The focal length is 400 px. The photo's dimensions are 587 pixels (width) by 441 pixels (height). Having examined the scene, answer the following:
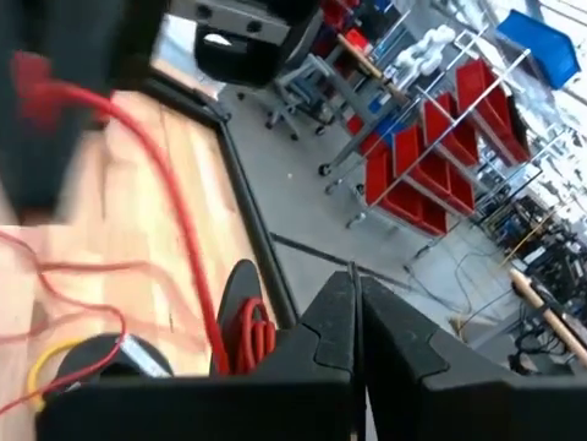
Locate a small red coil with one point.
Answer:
(248, 331)

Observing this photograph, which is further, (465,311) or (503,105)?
(465,311)

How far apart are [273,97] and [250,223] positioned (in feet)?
11.127

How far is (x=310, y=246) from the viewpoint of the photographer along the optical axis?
2.399 metres

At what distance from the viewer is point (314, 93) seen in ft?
12.073

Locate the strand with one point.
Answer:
(158,161)

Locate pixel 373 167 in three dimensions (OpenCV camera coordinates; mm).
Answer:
(661, -436, 3218)

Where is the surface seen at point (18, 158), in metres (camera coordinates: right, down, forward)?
(-0.053, -0.012, 0.079)

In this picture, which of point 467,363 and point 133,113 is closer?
point 467,363

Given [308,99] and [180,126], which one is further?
[308,99]

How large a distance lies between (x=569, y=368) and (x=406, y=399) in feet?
8.229

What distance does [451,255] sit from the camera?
468.4 cm

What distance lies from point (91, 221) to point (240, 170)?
271 millimetres

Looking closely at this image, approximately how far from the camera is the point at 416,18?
4.345 meters

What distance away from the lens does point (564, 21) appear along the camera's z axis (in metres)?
3.480

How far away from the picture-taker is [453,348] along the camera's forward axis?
0.064 meters

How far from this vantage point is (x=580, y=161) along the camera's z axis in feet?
12.857

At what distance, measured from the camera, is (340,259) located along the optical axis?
2582 millimetres

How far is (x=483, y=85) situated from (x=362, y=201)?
3.979 feet
